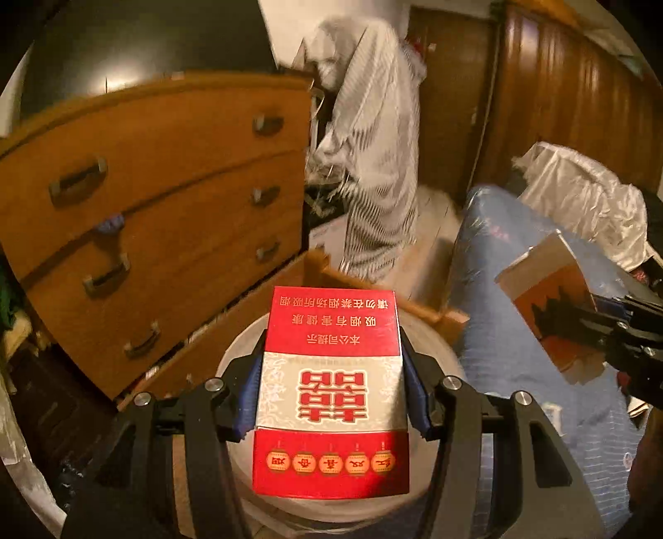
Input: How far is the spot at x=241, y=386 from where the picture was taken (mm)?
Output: 75
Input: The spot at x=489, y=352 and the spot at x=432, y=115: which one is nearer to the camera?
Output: spot at x=489, y=352
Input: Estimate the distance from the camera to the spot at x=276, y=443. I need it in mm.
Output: 71
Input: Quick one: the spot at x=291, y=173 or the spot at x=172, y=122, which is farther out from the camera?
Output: spot at x=291, y=173
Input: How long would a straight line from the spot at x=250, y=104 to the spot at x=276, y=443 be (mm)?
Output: 555
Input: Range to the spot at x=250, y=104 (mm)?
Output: 417
